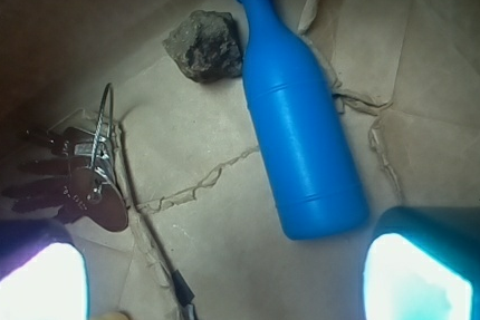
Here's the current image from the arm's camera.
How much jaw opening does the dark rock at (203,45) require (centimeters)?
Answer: 3.0 centimeters
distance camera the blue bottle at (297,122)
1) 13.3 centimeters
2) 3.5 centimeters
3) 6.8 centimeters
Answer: 1
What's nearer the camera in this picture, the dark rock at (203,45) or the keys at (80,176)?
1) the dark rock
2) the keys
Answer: 1
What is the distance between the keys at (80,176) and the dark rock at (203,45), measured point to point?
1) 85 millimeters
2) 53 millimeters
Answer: 1
